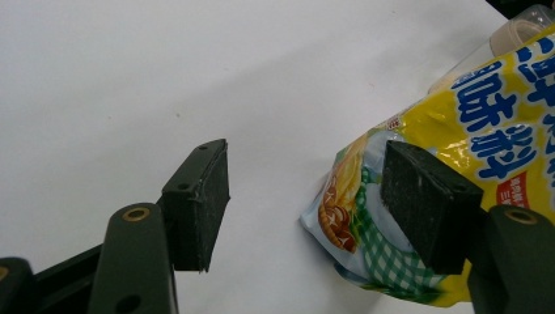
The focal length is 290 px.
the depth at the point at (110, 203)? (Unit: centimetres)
16.6 centimetres

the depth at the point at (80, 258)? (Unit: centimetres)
6.3 centimetres

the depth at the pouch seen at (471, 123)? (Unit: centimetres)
12.6 centimetres

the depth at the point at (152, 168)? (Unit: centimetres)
18.3 centimetres

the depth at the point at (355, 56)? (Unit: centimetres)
30.5 centimetres

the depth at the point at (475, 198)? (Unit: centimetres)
6.9 centimetres

